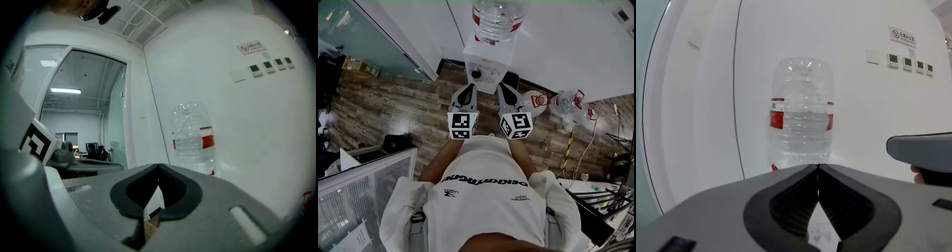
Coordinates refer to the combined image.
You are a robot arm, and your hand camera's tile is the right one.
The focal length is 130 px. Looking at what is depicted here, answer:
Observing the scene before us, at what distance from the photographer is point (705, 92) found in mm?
623

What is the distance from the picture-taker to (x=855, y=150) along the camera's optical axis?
2.250ft

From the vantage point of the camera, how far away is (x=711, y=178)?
27.11 inches

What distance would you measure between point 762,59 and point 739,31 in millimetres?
224

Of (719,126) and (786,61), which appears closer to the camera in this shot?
(786,61)

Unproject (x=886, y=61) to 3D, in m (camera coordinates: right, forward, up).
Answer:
(0.580, 0.600, 0.391)

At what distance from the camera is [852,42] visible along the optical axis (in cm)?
58.5

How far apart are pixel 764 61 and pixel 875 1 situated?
921 mm

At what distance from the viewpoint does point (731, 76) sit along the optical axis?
2.000 feet

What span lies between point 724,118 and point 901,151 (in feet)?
2.331

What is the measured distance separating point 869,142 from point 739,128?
2.350 feet

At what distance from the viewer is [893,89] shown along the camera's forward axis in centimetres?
62.9

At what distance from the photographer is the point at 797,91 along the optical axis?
15.98 inches

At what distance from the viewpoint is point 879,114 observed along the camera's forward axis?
652 mm

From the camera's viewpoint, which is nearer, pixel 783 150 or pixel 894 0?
pixel 783 150

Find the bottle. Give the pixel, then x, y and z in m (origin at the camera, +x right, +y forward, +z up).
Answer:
[801, 115], at (0.023, 0.410, 0.032)

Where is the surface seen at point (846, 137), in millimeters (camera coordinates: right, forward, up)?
(283, 673, -68)
